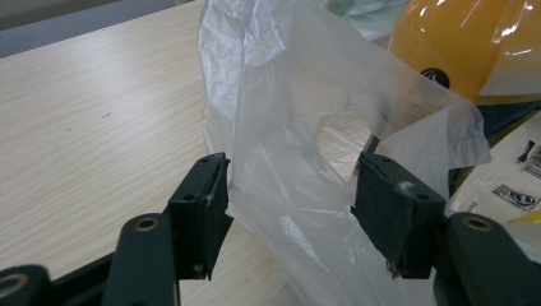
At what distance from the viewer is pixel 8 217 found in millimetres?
193

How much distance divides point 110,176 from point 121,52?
20.2 centimetres

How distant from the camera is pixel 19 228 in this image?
0.187 m

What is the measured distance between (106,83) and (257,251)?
0.253m

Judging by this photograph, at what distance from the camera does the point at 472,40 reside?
0.083m

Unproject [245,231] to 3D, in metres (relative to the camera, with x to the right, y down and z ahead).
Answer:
(-0.016, 0.051, 0.180)

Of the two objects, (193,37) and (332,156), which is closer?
(332,156)

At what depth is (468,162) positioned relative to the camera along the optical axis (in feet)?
0.300

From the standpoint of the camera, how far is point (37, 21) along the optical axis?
1.187 metres

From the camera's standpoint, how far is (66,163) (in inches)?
8.86

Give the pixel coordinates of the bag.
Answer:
(300, 158)

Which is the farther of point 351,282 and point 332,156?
point 332,156

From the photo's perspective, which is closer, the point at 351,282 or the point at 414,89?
the point at 414,89

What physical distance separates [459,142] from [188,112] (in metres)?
0.222

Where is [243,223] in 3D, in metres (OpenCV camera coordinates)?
(-0.017, 0.044, 0.175)

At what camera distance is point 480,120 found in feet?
0.283

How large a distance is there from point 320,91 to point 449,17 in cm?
18.2

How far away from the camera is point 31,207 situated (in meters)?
0.199
